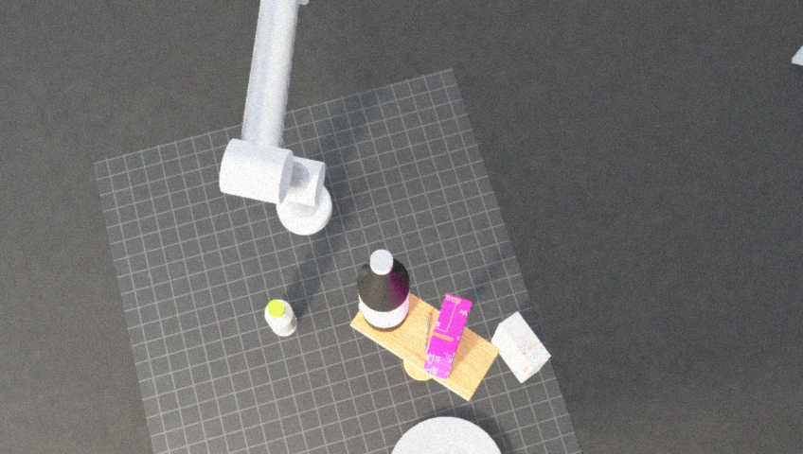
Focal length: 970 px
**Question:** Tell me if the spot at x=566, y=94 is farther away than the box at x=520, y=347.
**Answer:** yes

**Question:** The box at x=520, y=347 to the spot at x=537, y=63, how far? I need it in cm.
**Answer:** 137cm

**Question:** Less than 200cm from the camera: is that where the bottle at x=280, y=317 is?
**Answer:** yes

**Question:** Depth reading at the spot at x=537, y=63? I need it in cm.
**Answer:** 281cm

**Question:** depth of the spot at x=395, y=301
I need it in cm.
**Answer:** 139cm

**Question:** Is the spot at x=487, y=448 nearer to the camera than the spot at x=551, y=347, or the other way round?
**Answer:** the spot at x=487, y=448

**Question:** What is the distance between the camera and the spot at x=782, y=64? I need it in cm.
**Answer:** 281cm

